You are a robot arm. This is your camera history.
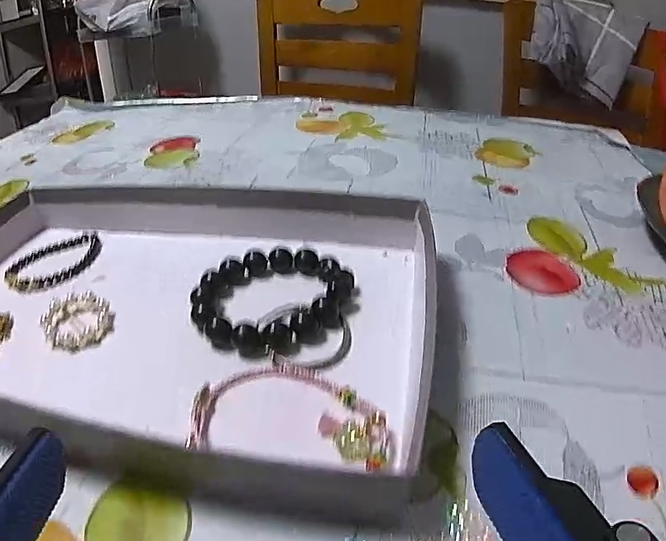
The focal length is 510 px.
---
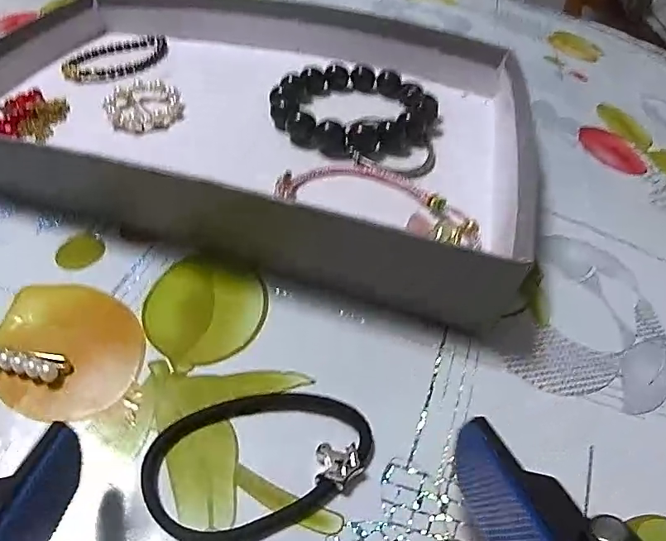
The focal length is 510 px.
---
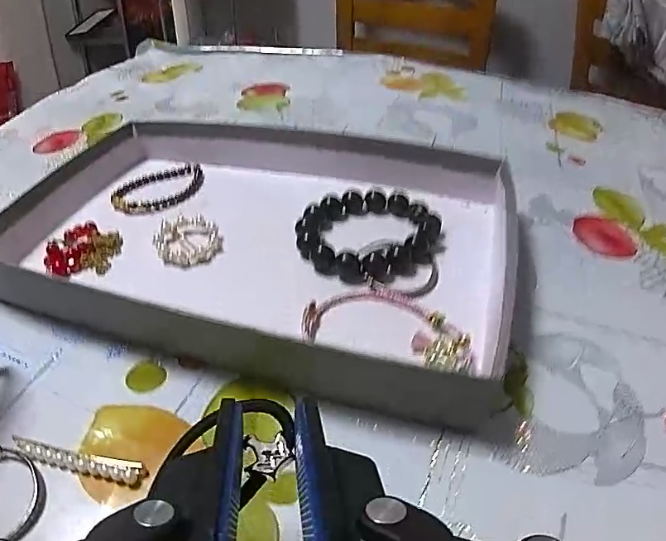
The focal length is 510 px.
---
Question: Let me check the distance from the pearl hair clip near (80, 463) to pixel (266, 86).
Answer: 46.9 cm

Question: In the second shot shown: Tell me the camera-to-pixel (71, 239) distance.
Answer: 17.9 cm

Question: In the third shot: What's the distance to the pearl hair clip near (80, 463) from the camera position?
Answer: 17.8 cm

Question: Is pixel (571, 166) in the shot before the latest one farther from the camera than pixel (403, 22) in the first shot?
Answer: no

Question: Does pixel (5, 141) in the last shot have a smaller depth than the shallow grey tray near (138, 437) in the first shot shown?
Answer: no

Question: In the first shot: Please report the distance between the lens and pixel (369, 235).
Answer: 31.8 cm

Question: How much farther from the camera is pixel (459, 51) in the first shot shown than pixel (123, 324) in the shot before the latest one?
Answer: 105.1 cm

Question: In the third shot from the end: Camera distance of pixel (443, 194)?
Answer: 40.4 cm

